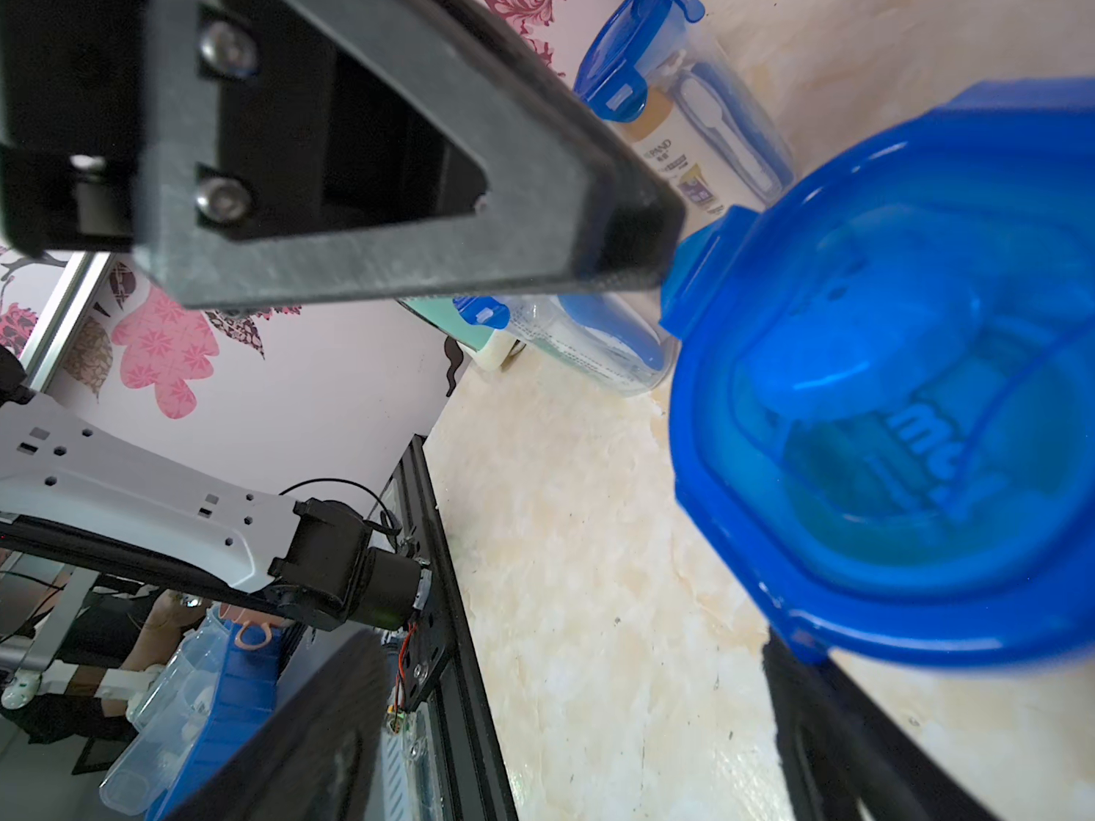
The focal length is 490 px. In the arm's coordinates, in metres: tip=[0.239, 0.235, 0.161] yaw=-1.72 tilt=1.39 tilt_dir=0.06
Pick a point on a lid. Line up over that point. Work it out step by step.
Lid: at (961, 256)
Spot straight below the gripper: (923, 786)
Offset right in the image ≈ 0.085 m
Offset up in the image ≈ 0.024 m
Image right, in the arm's axes = (cos(yaw), sin(yaw)) = (cos(-1.72), sin(-1.72)) = (-0.149, -0.989)
Image up, in the arm's axes = (-sin(yaw), cos(yaw)) = (0.989, -0.149)
Move = offset right × image right + offset up × image up = 0.085 × (-0.149, -0.989) + 0.024 × (0.989, -0.149) = (0.011, -0.088) m
Target = tip + move = (0.239, 0.235) + (0.011, -0.088) = (0.250, 0.147) m
Distance to move = √(0.011² + (-0.088)²) = 0.089 m
Lined up already (within 0.02 m)? 0.089 ≥ 0.02, so no
